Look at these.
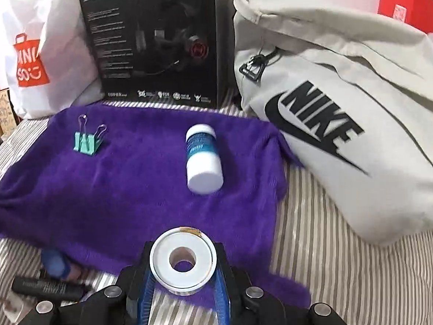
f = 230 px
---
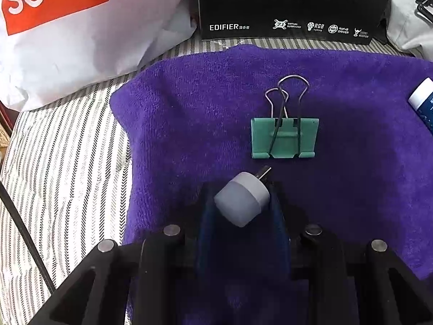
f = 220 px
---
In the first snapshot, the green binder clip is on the left.
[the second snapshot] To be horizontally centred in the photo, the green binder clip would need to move left.
